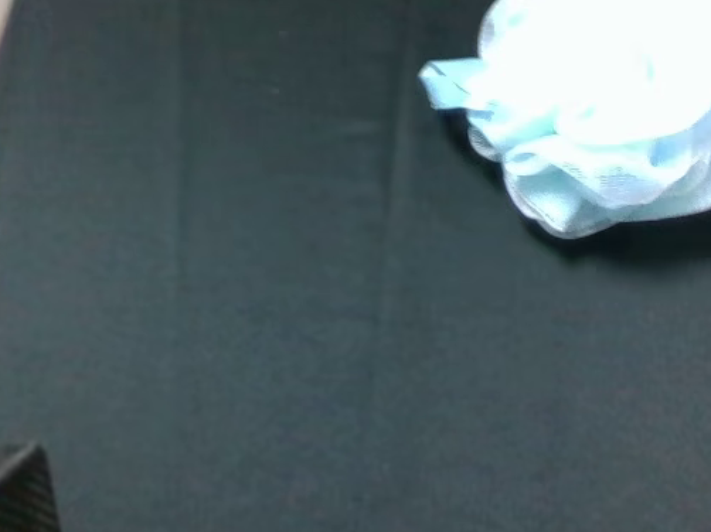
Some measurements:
The z-distance from the camera to pixel column 123, row 157 is four hundred sixty millimetres.
The range from the camera to pixel column 63, row 353 is four hundred twenty-five millimetres.
The depth of pixel column 139, row 454 is four hundred nine millimetres.
Measured in 3D, the distance from pixel column 63, row 353 to pixel column 139, row 454 is sixty-four millimetres.
The camera sees pixel column 456, row 186 at a depth of four hundred fifty-five millimetres.
Seen from the camera, pixel column 686, row 478 lies at a depth of four hundred six millimetres.
The camera depth at pixel column 570, row 379 is four hundred twenty-one millimetres.
